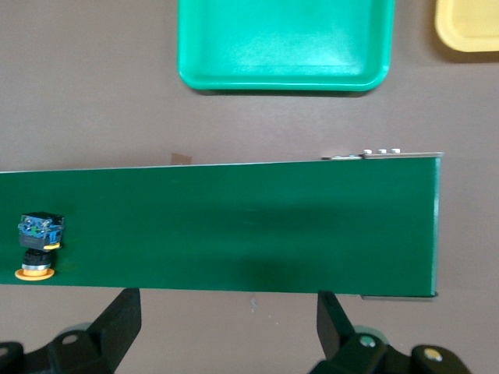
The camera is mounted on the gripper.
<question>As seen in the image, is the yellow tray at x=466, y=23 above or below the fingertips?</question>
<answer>Above</answer>
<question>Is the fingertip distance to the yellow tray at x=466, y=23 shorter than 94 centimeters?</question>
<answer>Yes</answer>
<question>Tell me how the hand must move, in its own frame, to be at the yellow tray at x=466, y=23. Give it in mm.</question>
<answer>259 millimeters right; 226 millimeters up; 205 millimeters forward</answer>
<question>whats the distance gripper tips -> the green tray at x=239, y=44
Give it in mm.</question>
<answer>328 millimeters</answer>
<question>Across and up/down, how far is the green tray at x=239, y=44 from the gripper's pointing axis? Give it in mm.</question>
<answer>2 millimeters left; 216 millimeters up</answer>
